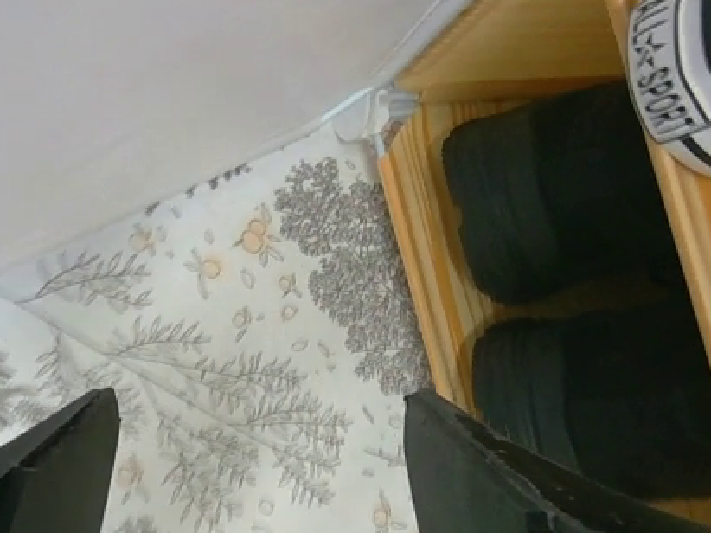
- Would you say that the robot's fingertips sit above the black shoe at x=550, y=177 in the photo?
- No.
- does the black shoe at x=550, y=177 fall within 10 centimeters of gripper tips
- No.
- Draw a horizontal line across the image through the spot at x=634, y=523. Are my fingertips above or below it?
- Above.
